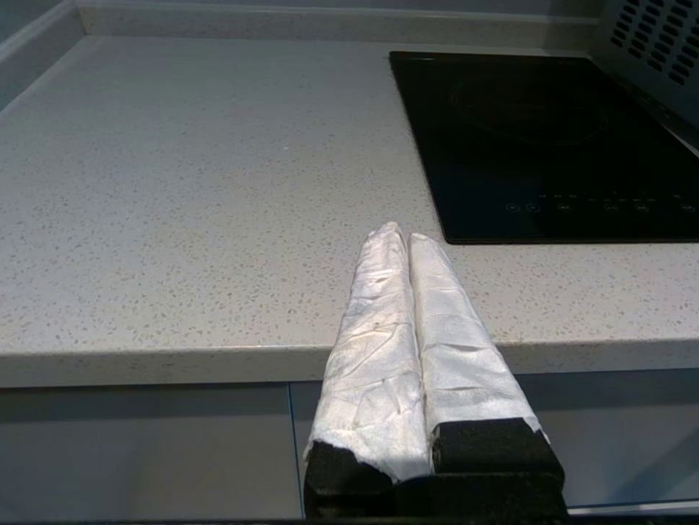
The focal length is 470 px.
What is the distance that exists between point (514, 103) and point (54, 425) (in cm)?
50.6

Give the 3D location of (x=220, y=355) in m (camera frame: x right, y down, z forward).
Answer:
(-0.072, 0.053, 0.268)

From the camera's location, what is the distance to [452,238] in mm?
334

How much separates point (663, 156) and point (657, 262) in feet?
0.540

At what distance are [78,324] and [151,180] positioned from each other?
0.147 meters

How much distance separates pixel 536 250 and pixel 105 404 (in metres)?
0.305

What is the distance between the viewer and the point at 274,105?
0.492 m

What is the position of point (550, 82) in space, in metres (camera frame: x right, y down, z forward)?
(0.236, -0.212, 0.551)

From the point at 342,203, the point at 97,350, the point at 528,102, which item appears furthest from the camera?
the point at 528,102

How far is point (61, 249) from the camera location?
0.319 metres

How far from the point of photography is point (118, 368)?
269mm

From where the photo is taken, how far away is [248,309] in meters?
0.285

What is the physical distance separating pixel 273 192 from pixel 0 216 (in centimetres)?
19.5

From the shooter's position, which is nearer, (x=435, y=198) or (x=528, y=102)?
(x=435, y=198)

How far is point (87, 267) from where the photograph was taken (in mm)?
307

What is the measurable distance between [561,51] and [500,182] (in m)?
0.424

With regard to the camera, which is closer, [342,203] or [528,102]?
[342,203]

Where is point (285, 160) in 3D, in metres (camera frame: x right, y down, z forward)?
(-0.056, -0.088, 0.412)

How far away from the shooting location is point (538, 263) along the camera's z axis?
323 mm

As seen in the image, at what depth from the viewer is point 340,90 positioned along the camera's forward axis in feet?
1.732

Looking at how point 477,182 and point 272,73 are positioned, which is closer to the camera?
point 477,182

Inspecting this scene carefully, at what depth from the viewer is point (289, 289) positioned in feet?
0.979

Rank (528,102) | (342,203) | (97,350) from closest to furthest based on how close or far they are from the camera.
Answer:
(97,350)
(342,203)
(528,102)
